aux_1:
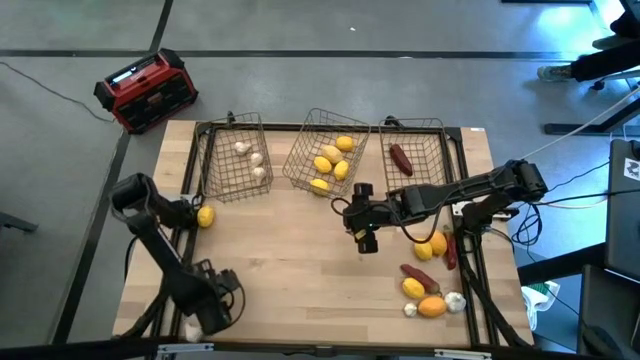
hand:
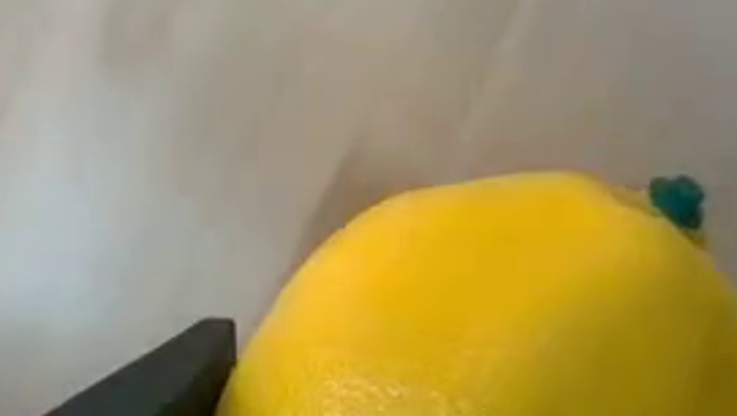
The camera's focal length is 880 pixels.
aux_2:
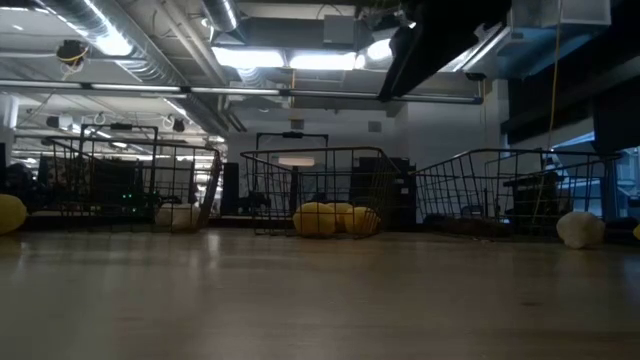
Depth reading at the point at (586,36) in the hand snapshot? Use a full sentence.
Along the camera's viewing axis, the point at (586,36) in the hand snapshot is 116 mm out.
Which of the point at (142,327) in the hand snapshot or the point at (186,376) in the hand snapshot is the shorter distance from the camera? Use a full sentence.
Weighing the point at (142,327) in the hand snapshot against the point at (186,376) in the hand snapshot for camera distance, the nearer is the point at (186,376) in the hand snapshot.
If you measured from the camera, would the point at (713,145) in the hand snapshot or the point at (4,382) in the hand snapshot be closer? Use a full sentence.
Between the point at (4,382) in the hand snapshot and the point at (713,145) in the hand snapshot, the nearer to the camera turns out to be the point at (713,145) in the hand snapshot.
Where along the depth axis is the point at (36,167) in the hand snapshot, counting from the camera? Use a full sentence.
The distance from the camera to the point at (36,167) in the hand snapshot is 130 mm.
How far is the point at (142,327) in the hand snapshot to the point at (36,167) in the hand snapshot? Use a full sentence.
Measured point to point, the point at (142,327) in the hand snapshot and the point at (36,167) in the hand snapshot are 30 mm apart.
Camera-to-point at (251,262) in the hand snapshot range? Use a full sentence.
The distance between the camera and the point at (251,262) in the hand snapshot comes out to 134 mm.
